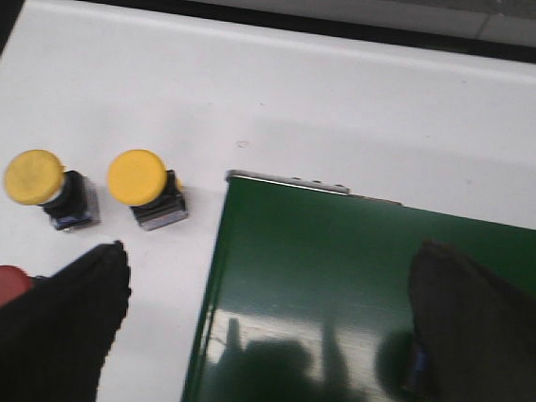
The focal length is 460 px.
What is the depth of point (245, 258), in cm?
28.1
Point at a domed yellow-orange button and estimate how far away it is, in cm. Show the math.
Location: (35, 173)
Opposite edges: (5, 177), (64, 177)
Size in pixels = 64 - 5 = 59 px
Real size ≈ 3.7 cm
Distance from the camera = focal length · real size / size in pixels = 460 · 3.7 / 59 = 28.8 cm
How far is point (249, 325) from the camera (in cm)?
26.7
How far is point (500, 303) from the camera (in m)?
0.08
